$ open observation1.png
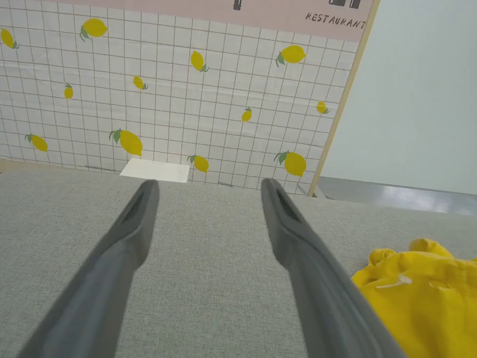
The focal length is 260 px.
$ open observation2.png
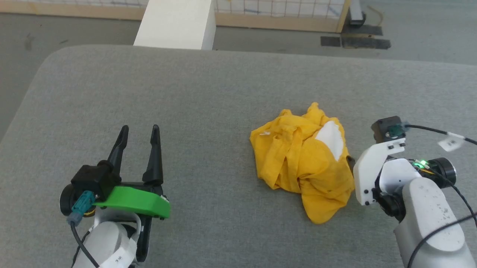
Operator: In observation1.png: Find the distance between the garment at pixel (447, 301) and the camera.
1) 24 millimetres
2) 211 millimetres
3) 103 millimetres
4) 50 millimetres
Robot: 2) 211 millimetres
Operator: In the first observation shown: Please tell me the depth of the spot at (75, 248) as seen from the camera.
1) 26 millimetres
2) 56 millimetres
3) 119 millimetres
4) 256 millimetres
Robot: 4) 256 millimetres
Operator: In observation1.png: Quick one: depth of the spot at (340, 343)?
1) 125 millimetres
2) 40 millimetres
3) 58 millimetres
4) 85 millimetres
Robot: 3) 58 millimetres
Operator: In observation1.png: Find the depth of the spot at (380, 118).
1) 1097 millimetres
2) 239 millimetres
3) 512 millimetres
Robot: 1) 1097 millimetres
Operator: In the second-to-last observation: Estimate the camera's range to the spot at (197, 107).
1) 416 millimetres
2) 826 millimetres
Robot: 2) 826 millimetres
